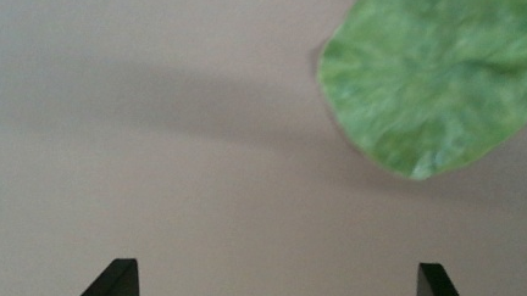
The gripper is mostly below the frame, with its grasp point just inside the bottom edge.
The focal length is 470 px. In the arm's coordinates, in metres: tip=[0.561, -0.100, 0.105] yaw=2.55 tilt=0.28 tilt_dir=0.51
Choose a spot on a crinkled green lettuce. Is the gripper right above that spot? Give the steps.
Crinkled green lettuce: pixel (433, 66)
Where the gripper would land: (314, 152)
Gap right in the image ≈ 0.061 m
Gap up in the image ≈ 0.053 m
Image right, in the arm's axes = (cos(yaw), sin(yaw)) = (cos(2.55), sin(2.55)) = (-0.830, 0.558)
Image up, in the arm's axes = (-sin(yaw), cos(yaw)) = (-0.558, -0.830)
Move = gap right * image right + gap up * image up = 0.061 * (-0.830, 0.558) + 0.053 * (-0.558, -0.830) = (-0.080, -0.010) m
Target = tip + move = (0.561, -0.100) + (-0.080, -0.010) = (0.481, -0.110) m
Length of the move = sqrt((-0.080)^2 + (-0.010)^2) = 0.081 m
Lined up (within 0.02 m)? 0.081 >= 0.02, so no
